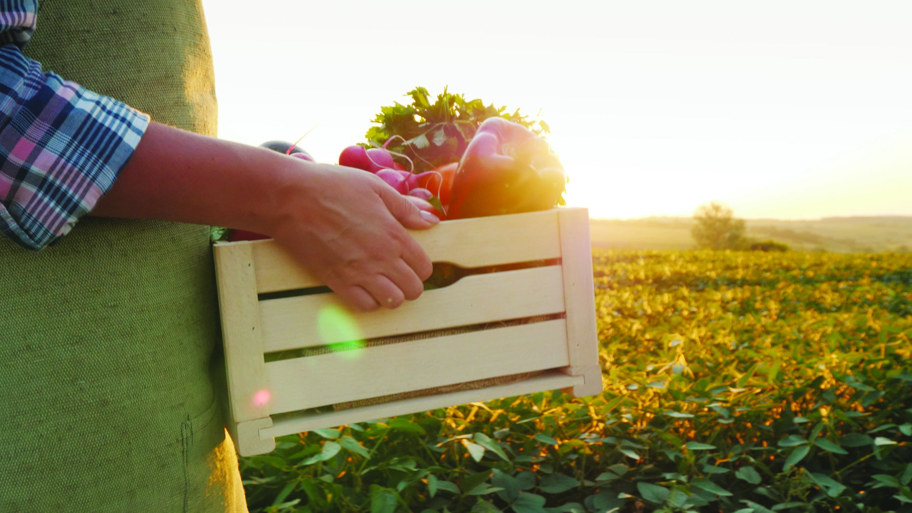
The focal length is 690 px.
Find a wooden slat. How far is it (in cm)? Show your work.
Position in the image: (419, 403)
Edge pixels: (260, 431), (580, 376)
Apparent span = sqrt((580 - 260)^2 + (431 - 376)^2) = 325 px
Actual span: about 28.0 cm
Depth = focal length * actual span / apparent span = 690 * 28.0 / 325 = 59.4 cm
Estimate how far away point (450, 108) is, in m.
0.80
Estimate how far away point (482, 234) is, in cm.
60.0
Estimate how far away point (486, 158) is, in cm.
61.1
